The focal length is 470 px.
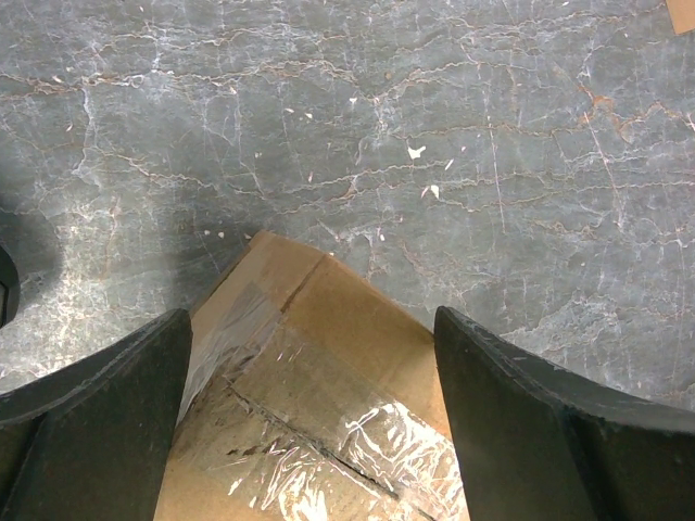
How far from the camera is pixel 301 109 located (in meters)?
0.245

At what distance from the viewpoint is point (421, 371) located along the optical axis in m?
0.152

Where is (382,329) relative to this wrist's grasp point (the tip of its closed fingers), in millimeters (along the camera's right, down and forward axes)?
(23, 3, 0)

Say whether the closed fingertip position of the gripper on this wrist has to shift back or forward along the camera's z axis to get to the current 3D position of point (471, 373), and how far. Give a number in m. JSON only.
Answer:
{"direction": "back", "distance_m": 0.034}

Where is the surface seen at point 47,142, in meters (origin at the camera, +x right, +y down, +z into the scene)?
(-0.138, -0.054, 0.206)

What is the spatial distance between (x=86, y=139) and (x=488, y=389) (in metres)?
0.205

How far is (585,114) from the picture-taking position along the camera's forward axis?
1.008 feet

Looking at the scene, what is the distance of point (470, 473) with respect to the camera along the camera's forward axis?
11.7cm

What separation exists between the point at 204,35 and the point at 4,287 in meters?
0.145

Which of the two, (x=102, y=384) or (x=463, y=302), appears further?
(x=463, y=302)

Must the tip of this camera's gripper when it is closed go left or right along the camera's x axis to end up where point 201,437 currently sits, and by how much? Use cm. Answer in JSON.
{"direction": "left", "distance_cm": 2.9}

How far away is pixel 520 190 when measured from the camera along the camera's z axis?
29.8 centimetres

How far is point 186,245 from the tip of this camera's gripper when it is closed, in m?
0.113

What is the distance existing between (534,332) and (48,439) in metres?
0.300

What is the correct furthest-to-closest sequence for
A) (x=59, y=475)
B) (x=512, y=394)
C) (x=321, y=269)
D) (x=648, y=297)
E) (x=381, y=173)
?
(x=648, y=297) → (x=381, y=173) → (x=321, y=269) → (x=512, y=394) → (x=59, y=475)

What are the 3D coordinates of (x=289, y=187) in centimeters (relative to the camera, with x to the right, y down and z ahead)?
(-3.1, -3.9, 24.8)

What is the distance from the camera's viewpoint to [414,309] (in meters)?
0.282

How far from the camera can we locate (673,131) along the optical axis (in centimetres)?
33.5

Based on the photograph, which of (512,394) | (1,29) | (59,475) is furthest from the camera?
(1,29)

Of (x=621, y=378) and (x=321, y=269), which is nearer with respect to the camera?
(x=321, y=269)

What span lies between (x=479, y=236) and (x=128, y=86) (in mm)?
210

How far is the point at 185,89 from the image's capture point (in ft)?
0.735

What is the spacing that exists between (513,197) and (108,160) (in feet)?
0.755

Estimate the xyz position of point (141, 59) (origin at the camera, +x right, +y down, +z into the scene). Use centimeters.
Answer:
(-9.8, -9.6, 21.6)

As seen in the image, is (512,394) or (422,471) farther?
(422,471)

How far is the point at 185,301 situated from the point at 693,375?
37.7 cm

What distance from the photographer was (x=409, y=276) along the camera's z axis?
10.97 inches
